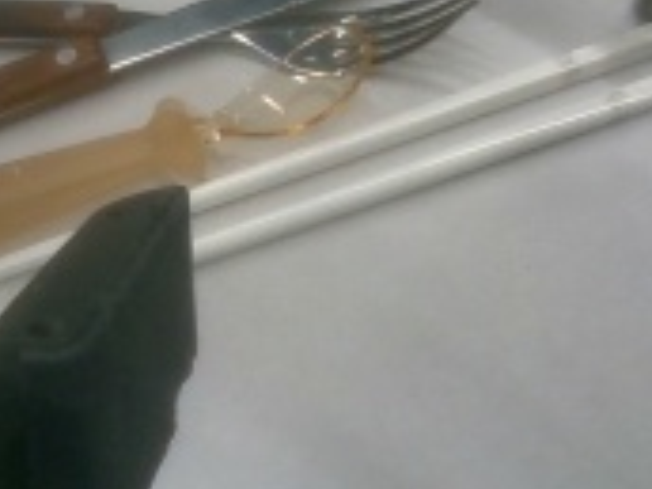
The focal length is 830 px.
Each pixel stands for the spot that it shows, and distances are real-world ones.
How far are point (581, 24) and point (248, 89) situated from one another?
0.318 ft

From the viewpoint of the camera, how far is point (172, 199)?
0.096 m

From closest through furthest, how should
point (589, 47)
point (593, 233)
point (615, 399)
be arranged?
point (615, 399) < point (593, 233) < point (589, 47)

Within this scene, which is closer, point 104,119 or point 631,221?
point 631,221

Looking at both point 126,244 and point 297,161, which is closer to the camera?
point 126,244

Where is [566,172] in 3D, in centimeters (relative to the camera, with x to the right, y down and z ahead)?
(6.1, -1.8, 20.5)

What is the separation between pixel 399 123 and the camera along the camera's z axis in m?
0.216

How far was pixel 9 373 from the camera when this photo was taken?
6.8 centimetres

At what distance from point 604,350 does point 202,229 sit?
0.099 metres

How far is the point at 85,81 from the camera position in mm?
225

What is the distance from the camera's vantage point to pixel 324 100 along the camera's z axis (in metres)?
0.221

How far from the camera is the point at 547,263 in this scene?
0.634ft

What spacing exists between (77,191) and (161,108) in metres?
0.031

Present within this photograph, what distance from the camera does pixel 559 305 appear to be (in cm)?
18.8

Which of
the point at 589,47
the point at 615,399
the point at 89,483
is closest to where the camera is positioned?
the point at 89,483

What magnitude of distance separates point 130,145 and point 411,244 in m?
0.074

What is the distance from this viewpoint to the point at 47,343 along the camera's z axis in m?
0.070

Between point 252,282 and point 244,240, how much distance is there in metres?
0.011

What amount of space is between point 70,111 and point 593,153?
0.464 ft

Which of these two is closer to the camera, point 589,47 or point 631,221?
point 631,221

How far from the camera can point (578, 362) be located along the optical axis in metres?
0.181

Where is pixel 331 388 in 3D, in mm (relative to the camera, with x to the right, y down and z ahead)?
(2, 31, 184)

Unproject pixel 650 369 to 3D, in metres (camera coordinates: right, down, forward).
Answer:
(0.071, 0.027, 0.178)
